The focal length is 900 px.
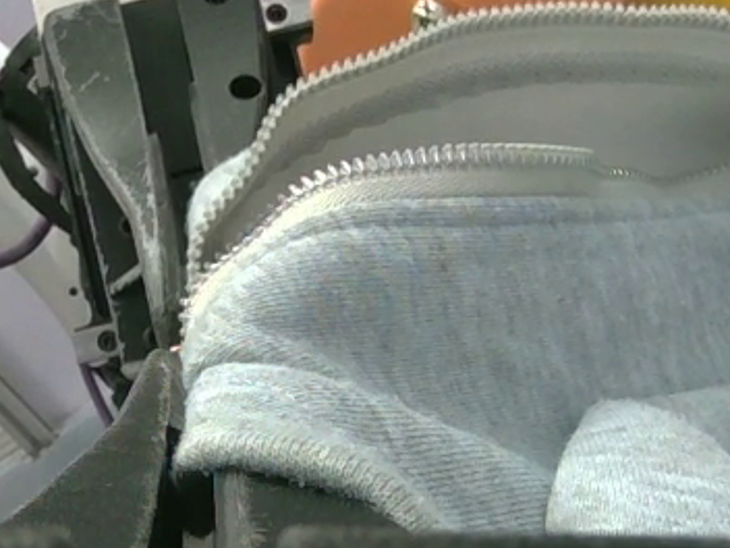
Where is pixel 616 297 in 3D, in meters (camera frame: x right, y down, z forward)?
(0.039, 0.004, 0.151)

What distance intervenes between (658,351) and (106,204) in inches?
5.54

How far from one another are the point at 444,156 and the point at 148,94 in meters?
0.104

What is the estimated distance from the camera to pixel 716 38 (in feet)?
0.493

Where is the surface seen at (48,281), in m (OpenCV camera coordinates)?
(-0.176, 0.004, 0.483)

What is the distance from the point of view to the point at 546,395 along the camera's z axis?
0.472 ft

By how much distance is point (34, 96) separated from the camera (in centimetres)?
30.7

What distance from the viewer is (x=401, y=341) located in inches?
5.16

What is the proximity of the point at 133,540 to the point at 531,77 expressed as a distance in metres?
0.105

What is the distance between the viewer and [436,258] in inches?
5.34

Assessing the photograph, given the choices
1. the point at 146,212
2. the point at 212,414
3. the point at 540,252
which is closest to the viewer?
the point at 212,414

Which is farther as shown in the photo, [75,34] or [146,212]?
[75,34]

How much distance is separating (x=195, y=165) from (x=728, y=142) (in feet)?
0.361

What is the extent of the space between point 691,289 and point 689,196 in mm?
16

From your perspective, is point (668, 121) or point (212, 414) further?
point (668, 121)

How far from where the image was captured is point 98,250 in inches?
9.12

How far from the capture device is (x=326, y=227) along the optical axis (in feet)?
0.426

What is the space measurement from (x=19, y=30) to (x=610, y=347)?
689 millimetres

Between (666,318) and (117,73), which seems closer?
(666,318)

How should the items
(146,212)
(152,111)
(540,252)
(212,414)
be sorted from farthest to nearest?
(152,111)
(146,212)
(540,252)
(212,414)

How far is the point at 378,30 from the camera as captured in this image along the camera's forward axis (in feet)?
1.516

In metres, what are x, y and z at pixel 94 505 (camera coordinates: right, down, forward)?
(-0.025, 0.021, 0.080)

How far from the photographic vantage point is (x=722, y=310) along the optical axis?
0.513ft
